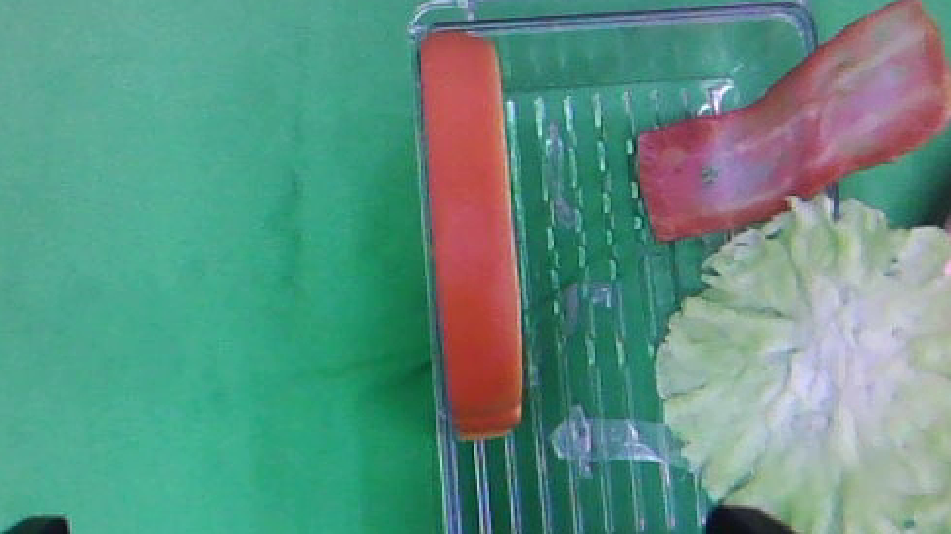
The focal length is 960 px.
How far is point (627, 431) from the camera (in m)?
0.348
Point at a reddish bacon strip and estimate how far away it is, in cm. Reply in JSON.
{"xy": [799, 120], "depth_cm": 32.1}
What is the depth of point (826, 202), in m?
0.313
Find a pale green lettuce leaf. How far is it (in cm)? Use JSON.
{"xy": [830, 372], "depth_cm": 31.1}
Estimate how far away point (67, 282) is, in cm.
34.9
